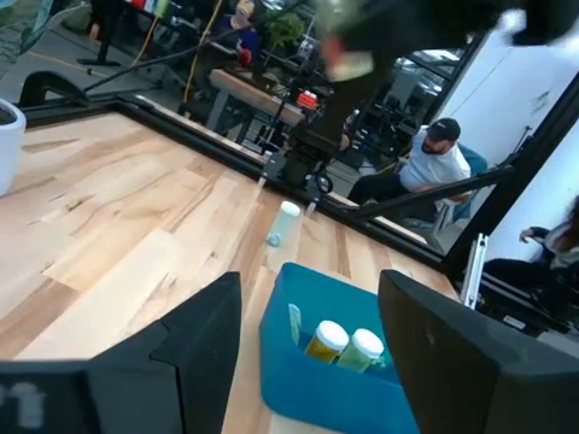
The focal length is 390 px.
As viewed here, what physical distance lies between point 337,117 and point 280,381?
1.580 feet

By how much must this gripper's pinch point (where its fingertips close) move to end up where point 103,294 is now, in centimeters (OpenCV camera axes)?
(-16.8, 4.7, 22.1)

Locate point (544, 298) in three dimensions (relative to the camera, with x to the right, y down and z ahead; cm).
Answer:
(54.7, 17.5, 84.3)

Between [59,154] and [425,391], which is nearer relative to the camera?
[425,391]

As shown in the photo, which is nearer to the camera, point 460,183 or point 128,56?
point 460,183

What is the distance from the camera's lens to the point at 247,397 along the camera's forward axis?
1.018ft

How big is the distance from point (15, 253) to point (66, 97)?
0.413m

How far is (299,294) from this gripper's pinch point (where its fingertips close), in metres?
0.292

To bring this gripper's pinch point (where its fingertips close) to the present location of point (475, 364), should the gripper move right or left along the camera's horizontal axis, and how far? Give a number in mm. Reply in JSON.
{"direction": "right", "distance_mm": 22}

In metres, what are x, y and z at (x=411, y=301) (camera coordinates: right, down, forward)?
(0.026, 0.018, 0.085)

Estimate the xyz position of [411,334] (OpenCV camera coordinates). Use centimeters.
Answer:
(2.6, 2.6, 8.5)

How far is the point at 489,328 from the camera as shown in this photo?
0.070 m

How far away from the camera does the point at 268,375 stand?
1.033 feet

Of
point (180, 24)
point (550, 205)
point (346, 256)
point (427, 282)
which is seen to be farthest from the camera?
point (180, 24)

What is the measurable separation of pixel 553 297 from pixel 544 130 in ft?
1.177

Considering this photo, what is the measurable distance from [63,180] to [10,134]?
11.6cm

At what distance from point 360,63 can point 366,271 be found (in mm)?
438

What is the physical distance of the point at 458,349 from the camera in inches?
2.65

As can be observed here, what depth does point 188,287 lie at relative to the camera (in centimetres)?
39.5

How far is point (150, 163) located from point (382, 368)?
1.481 ft

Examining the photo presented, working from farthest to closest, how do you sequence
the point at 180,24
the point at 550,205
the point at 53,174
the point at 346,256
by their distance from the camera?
the point at 180,24 → the point at 550,205 → the point at 346,256 → the point at 53,174

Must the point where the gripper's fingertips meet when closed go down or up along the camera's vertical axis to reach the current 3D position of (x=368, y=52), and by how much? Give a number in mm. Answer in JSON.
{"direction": "up", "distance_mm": 125}

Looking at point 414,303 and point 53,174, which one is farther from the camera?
point 53,174

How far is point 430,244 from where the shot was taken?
2.796 ft

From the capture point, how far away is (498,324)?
0.072 metres

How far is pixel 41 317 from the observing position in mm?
283

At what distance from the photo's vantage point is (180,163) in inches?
26.58
